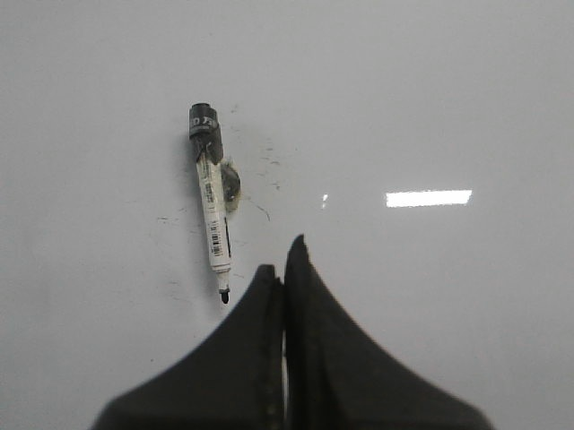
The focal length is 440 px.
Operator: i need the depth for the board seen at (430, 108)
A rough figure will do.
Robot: The board seen at (430, 108) lies at roughly 337 mm from the camera.
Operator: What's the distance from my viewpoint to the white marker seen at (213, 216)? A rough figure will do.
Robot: Measured from the camera, the white marker seen at (213, 216) is 281 mm away.
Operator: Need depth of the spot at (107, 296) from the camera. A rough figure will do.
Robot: The photo places the spot at (107, 296) at a depth of 321 mm.
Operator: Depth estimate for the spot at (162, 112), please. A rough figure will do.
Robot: The spot at (162, 112) has a depth from the camera of 340 mm.
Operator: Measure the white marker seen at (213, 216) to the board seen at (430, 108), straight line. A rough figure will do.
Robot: The distance of the white marker seen at (213, 216) from the board seen at (430, 108) is about 184 mm.
